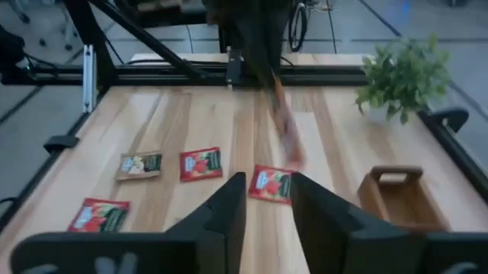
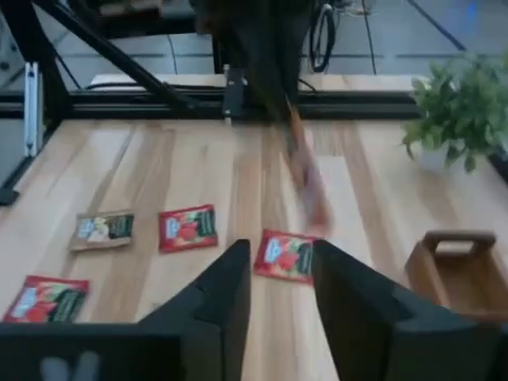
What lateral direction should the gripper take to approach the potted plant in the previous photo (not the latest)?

right

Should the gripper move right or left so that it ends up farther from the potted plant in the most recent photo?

left

